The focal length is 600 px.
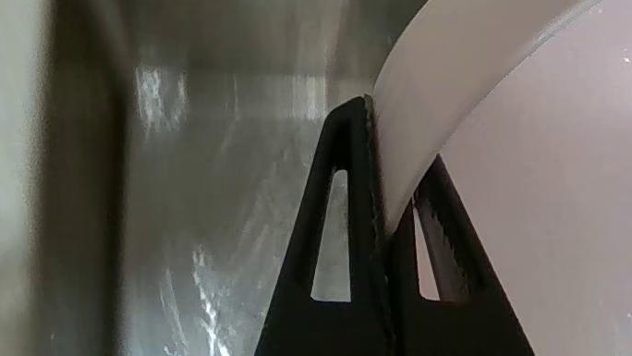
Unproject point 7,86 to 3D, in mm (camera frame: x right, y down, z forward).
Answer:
(-153, -46, 293)

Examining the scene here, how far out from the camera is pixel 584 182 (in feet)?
0.561

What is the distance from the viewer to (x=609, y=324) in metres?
0.169

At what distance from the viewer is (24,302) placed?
0.890 ft

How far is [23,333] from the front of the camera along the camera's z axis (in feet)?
0.879

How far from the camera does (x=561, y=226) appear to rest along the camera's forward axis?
0.567 ft

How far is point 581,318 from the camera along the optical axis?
0.556 feet

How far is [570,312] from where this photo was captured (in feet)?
0.556

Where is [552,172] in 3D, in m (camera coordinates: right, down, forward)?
(0.067, -0.002, 0.171)

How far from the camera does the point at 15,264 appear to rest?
0.899ft

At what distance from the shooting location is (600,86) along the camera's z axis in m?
0.161
